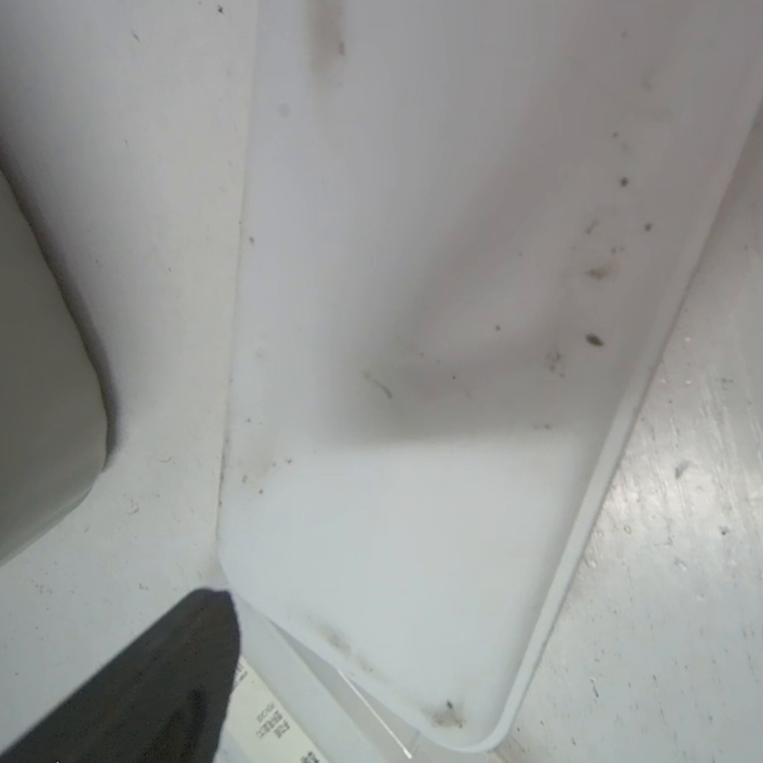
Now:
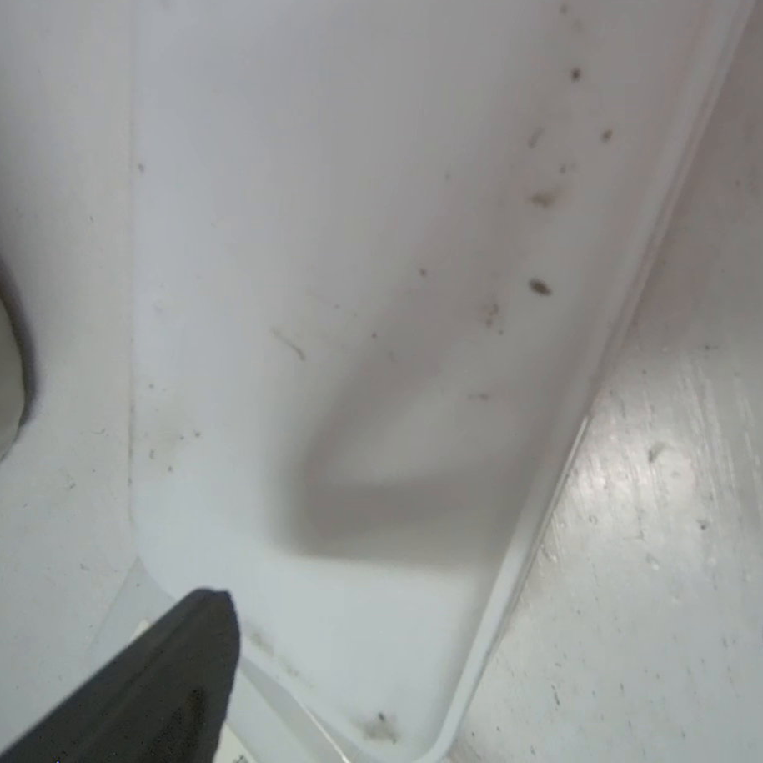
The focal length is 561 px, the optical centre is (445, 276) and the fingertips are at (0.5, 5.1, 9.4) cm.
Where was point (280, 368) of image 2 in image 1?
[369, 403]
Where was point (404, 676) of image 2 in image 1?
[469, 665]
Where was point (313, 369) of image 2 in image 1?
[398, 404]
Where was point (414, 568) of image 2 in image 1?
[475, 573]
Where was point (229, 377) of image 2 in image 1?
[314, 409]
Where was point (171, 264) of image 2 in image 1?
[266, 315]
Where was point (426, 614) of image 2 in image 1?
[485, 614]
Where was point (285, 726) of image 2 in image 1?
[352, 722]
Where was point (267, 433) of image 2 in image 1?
[346, 457]
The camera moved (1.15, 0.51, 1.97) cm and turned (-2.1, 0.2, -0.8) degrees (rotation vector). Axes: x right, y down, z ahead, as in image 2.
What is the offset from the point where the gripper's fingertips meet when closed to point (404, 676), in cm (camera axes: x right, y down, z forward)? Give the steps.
Same point in image 1: (469, 665)
Lens distortion: small
With the camera's turn undone = (469, 665) rotated by (2.1, -0.2, 0.8) degrees = (461, 636)
Shift in x = 461 - 404 = 57 px
Pixels from centre = 461 - 445 = 16 px
Depth = (focal length × move right - pixels from centre × move ahead) / shift = (561 × 1.15 - 16 × 1.97) / 57 = (645.15 - 31.52) / 57 = 613.63 / 57 = 10.8 cm
Right of the camera ≈ -0.8 cm
Down from the camera ≈ 7.2 cm
Offset = (right, down, depth) - fingertips = (-0.8, 7.2, 10.8) - (0.5, 5.1, 9.4) = (-1.3, 2.1, 1.4) cm
Is that point where the fingertips would close? no
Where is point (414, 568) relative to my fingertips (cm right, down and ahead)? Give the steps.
Same point in image 1: (475, 573)
Lens distortion: small
With the camera's turn undone = (475, 573) rotated by (2.1, -0.2, 0.8) degrees = (469, 547)
Shift in x = 469 - 414 = 55 px
Pixels from centre = 469 - 445 = 24 px
Depth = (focal length × move right - pixels from centre × move ahead) / shift = (561 × 1.15 - 24 × 1.97) / 55 = (645.15 - 47.28) / 55 = 597.87 / 55 = 10.9 cm
Right of the camera ≈ -0.6 cm
Down from the camera ≈ 5.3 cm
Offset = (right, down, depth) - fingertips = (-0.6, 5.3, 10.9) - (0.5, 5.1, 9.4) = (-1.1, 0.2, 1.5) cm
Is that point where the fingertips would close? maybe
